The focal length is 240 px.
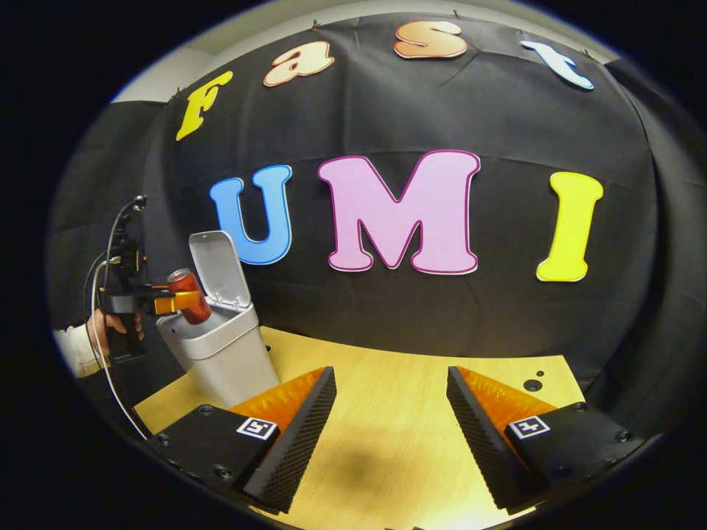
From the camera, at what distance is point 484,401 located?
0.276ft

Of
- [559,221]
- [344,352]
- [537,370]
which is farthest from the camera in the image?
[344,352]

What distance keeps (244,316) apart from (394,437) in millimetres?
432

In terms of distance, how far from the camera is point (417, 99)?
0.374 m

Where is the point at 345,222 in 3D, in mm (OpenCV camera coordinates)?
(-20, -112, 540)

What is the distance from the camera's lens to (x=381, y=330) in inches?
25.56

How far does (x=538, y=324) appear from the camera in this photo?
45.6cm

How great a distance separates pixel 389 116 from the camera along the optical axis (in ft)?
1.349

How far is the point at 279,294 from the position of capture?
729 mm

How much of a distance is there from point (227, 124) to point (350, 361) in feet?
3.072

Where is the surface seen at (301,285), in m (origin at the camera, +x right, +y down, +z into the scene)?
(-0.154, 0.068, 0.677)

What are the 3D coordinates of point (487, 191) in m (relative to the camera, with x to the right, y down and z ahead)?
(0.264, -0.175, 0.399)

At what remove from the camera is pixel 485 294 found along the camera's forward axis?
486 millimetres

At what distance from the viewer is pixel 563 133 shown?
10.64 inches

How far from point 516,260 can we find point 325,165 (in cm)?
50.1

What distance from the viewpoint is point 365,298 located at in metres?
0.615

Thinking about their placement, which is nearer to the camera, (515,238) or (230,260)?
(515,238)

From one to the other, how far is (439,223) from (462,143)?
204mm

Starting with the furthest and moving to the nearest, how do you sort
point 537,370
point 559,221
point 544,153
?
point 537,370 → point 559,221 → point 544,153

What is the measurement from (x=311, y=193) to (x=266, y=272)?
12.59 inches

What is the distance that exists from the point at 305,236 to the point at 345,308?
9.81 inches
